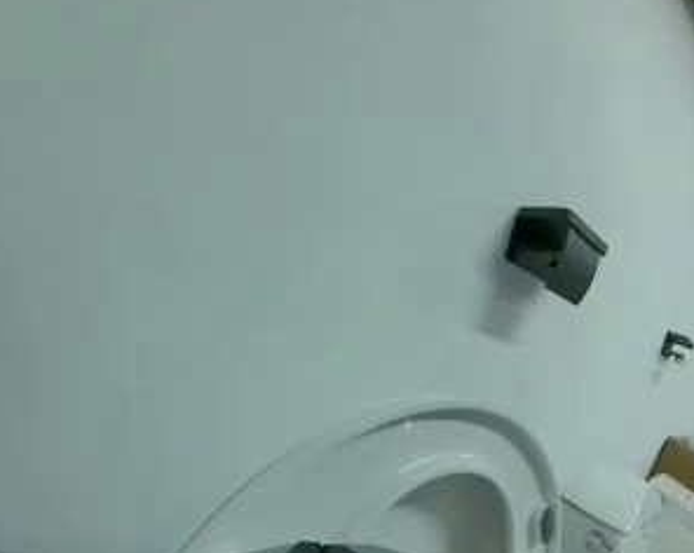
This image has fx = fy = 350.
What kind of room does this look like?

It looks like a bathroom with plain, pale walls.

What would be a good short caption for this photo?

A white toilet with its seat up, below a black fixture on a pale wall.

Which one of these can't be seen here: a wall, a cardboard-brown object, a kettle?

Kettle

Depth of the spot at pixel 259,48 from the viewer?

42.2 centimeters

